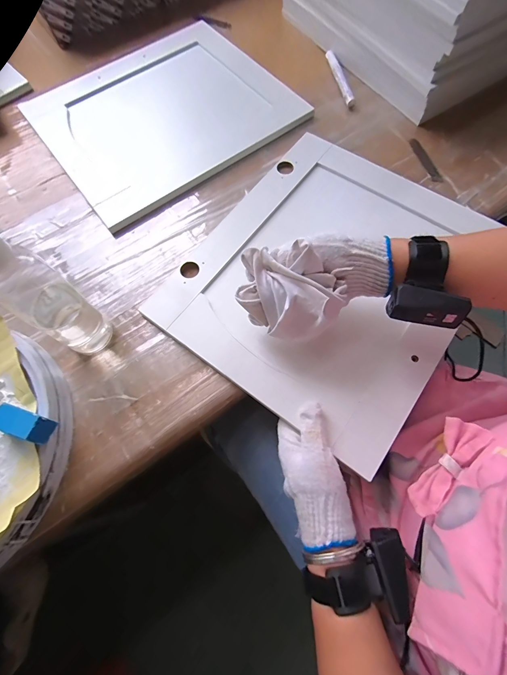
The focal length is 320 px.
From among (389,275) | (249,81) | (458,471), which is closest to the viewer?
(458,471)

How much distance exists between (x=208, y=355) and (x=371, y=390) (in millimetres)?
195

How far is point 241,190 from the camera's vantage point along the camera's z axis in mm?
493

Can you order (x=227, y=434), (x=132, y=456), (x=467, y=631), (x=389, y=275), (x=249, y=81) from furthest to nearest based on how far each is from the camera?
(x=249, y=81)
(x=227, y=434)
(x=132, y=456)
(x=389, y=275)
(x=467, y=631)

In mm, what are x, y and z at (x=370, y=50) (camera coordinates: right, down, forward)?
(193, -473, 526)

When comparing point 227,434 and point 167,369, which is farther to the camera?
point 227,434

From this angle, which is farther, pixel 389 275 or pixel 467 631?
pixel 389 275

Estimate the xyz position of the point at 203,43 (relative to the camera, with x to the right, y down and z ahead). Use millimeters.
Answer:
(-94, -556, 605)

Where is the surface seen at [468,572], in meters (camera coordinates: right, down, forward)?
(0.132, 0.145, 0.196)

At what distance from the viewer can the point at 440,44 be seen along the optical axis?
428mm

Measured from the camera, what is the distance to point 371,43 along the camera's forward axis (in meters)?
0.519

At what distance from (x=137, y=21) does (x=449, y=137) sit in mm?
674

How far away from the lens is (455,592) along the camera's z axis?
19.9 centimetres

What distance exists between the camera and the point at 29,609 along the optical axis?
712 millimetres

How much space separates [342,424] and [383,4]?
0.604 meters

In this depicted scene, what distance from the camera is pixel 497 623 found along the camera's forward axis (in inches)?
6.81

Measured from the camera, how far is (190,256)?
44.8 centimetres

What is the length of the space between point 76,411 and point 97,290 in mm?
162

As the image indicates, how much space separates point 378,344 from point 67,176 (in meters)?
0.525

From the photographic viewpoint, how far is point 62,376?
15.21 inches

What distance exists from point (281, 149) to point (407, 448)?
0.477 metres

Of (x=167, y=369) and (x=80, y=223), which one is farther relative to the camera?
(x=80, y=223)

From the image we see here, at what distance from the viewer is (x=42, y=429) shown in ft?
1.031
